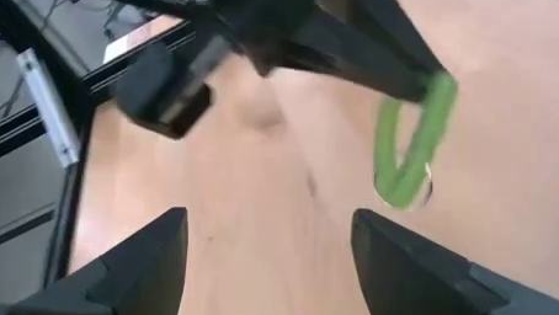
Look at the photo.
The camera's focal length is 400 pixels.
For my depth test, please say which of pixel (155, 289) and pixel (142, 119) is the farther object. Pixel (142, 119)
what is the distance from camera to pixel (286, 272) minus the distance to pixel (217, 47)
A rough figure will do. 8 cm
how much further back is pixel (72, 148) compared to pixel (512, 145)
A rough figure will do. 18 cm
Would you say pixel (361, 172) sits under 55 cm away from the camera? True or false? True
Judging from the image, how far is pixel (286, 272) from pixel (142, 119)? A rough figure will do. 15 cm
Could you tell me how far apart pixel (361, 172) and pixel (155, 289) really are? A rough figure will do. 24 cm
What is the Euclidean distance between pixel (217, 47) and pixel (512, 145)? A rough figure will do. 20 cm
